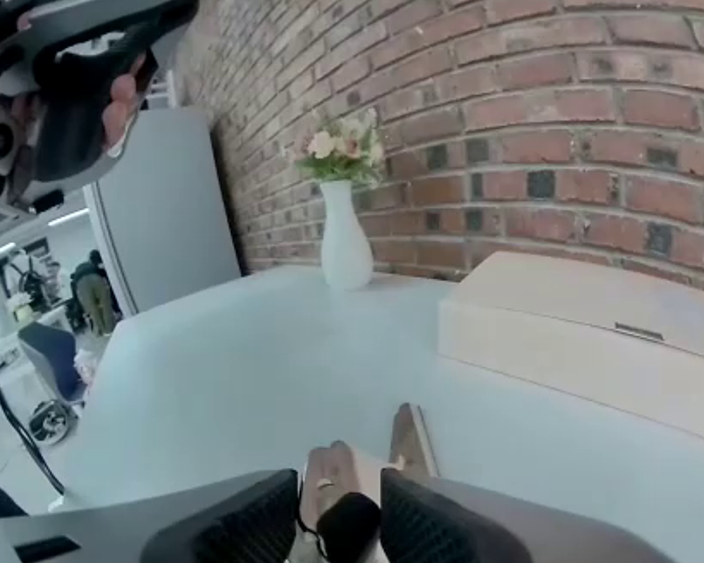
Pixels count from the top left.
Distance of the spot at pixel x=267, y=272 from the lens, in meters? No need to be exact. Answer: 0.91
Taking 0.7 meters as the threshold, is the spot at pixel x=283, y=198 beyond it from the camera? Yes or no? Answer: yes
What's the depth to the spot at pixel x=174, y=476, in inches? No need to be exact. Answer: 5
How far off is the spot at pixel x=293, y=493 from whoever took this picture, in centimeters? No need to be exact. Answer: 8
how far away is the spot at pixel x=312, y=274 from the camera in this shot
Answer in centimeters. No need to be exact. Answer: 75
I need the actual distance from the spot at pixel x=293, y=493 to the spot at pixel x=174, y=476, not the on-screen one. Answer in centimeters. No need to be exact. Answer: 13
